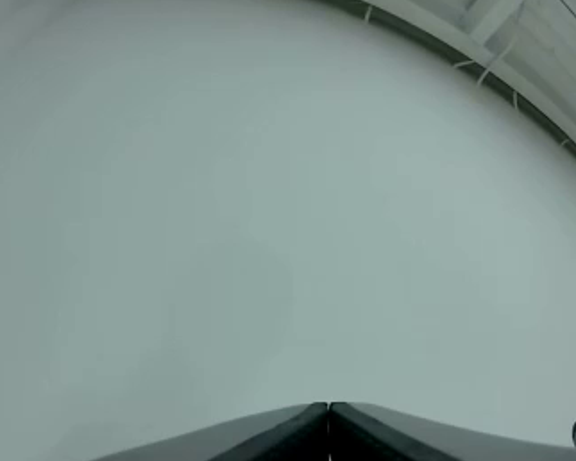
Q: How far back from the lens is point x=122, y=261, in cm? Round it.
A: 45
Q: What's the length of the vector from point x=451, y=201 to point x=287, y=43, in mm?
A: 782
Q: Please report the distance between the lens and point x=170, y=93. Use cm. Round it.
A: 66
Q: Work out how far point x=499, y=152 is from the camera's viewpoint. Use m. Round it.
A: 0.99
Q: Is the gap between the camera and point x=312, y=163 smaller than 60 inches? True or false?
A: True.
